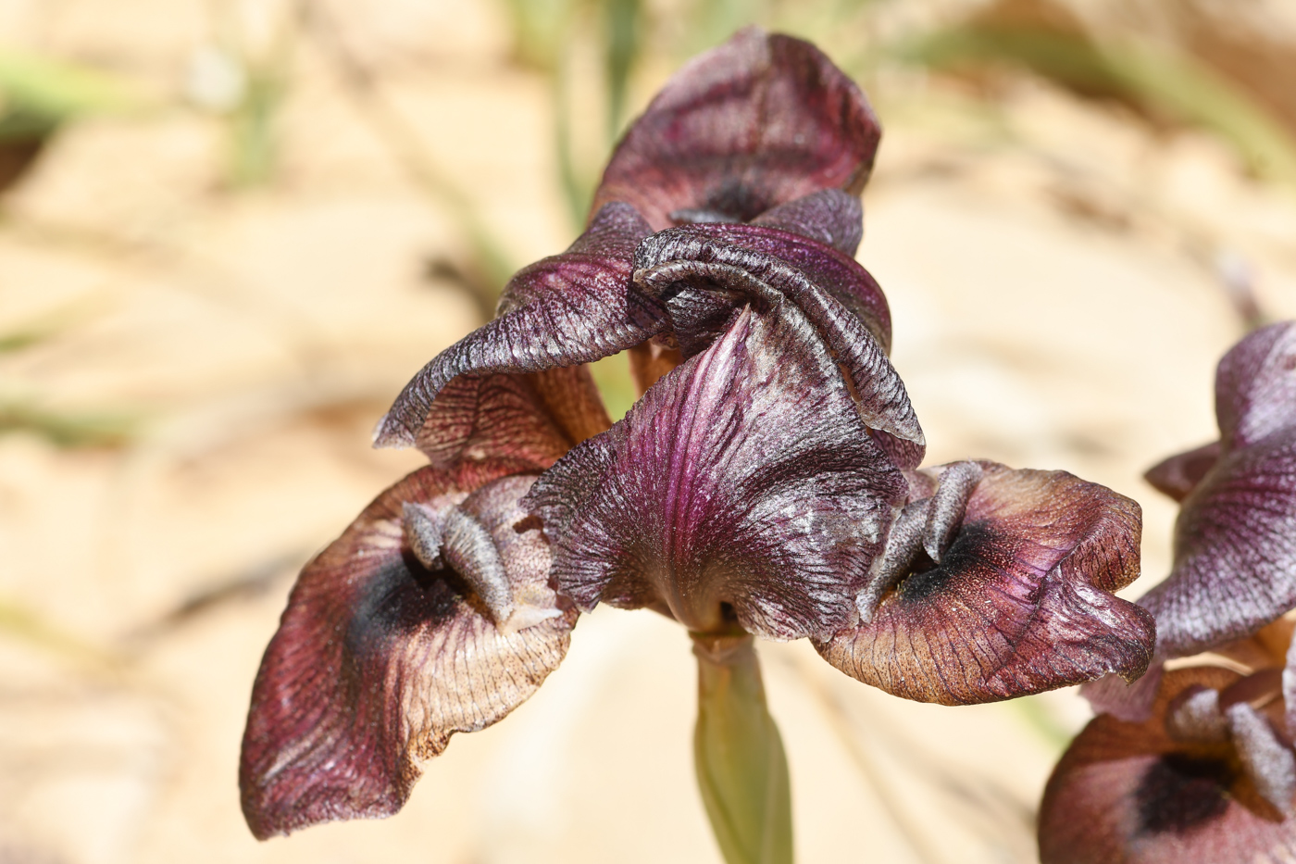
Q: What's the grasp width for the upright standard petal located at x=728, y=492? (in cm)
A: ~2.9 cm
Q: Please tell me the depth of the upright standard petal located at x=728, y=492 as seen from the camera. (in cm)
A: ~14.6 cm
